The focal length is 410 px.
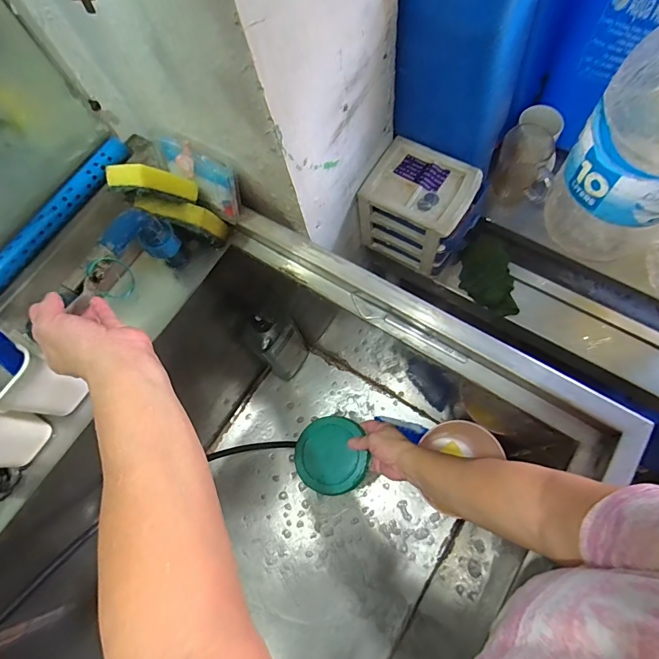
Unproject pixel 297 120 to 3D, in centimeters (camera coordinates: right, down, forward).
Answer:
(-3.2, -21.8, 44.0)

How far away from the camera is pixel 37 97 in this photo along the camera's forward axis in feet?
1.557

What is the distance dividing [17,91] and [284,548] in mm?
800

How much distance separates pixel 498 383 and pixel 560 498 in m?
0.154

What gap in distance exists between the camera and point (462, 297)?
762 millimetres

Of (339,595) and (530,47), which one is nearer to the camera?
(530,47)

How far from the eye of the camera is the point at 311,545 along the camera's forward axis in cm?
80.8

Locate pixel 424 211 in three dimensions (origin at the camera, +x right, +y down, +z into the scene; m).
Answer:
(0.159, -0.192, 0.665)

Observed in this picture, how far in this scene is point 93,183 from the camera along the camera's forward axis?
54.5 cm

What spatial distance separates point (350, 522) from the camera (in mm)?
813

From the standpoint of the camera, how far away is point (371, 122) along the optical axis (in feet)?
1.971

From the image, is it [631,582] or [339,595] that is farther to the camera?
[339,595]

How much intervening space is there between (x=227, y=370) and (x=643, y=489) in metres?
0.771

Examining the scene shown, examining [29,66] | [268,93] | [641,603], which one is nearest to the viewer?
[641,603]

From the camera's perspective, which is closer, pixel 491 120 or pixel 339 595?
pixel 491 120

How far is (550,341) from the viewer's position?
733 mm

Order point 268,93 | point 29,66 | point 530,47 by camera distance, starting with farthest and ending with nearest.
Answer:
point 530,47, point 29,66, point 268,93

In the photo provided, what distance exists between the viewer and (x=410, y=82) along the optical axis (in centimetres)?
65.2

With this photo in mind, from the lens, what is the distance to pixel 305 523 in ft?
2.697

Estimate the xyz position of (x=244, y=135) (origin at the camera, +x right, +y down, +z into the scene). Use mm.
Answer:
(-91, -210, 463)

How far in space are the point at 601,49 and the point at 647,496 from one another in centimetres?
72.1

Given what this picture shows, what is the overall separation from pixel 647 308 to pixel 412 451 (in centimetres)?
66.4

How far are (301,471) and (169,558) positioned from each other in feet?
1.359
